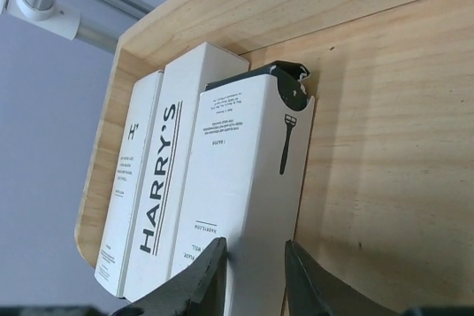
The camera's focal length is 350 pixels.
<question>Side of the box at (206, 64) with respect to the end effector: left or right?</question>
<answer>Left.</answer>
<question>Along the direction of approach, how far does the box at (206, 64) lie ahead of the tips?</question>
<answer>10.9 centimeters.</answer>
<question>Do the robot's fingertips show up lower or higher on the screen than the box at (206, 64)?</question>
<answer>Lower.</answer>
